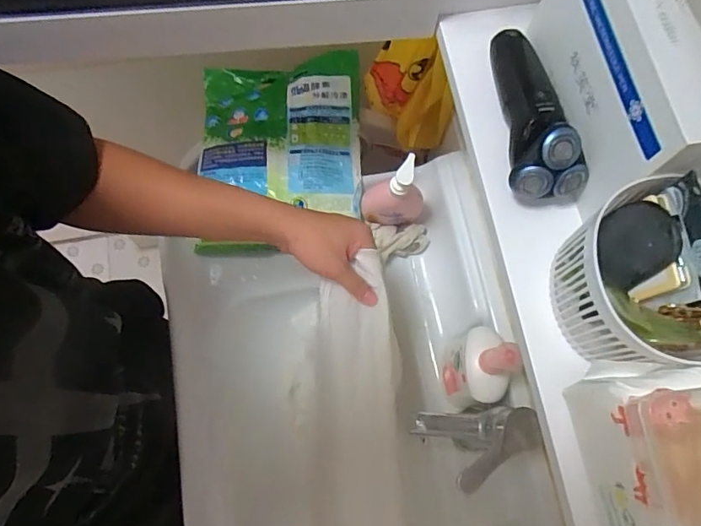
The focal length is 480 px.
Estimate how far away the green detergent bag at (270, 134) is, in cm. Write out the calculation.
Edge pixels: (338, 49), (338, 214)
True size ≈ 26.1 cm
Size in pixels = 214 - 49 = 165 px
Distance from the camera = focal length * true size / size in pixels = 480 * 26.1 / 165 = 75.9 cm
